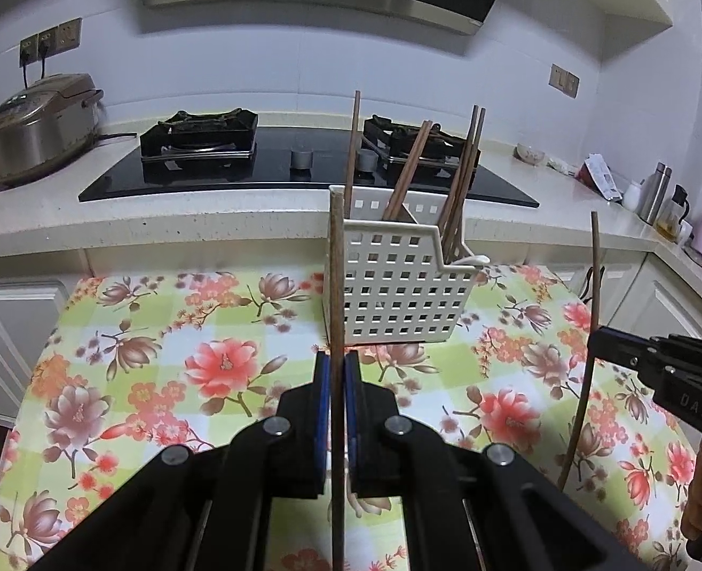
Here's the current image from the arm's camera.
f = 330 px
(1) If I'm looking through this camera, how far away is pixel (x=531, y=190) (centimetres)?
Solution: about 66.5cm
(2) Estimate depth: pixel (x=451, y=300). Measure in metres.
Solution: about 0.328m
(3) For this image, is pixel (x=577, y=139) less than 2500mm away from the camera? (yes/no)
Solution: yes
